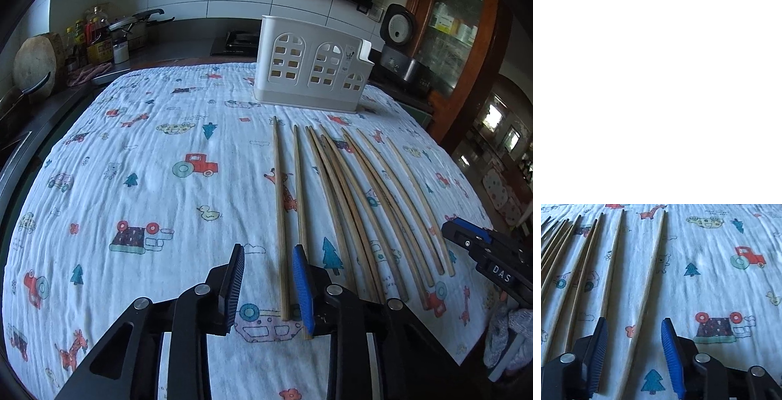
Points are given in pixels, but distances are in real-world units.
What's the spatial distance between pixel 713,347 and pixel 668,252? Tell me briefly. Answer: I'd say 4.4 inches.
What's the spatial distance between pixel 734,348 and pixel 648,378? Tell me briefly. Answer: I'd say 2.7 inches.
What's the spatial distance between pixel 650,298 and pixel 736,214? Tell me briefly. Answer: I'd say 7.5 inches.
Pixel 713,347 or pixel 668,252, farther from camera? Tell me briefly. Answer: Pixel 668,252 sits farther back.
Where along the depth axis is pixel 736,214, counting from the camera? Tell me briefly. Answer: It's about 9.6 inches away.
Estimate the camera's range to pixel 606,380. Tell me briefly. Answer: Around 5.1 inches.
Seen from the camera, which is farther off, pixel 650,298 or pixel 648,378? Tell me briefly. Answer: My answer is pixel 650,298.
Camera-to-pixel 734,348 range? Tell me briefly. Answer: It's 5.5 inches away.
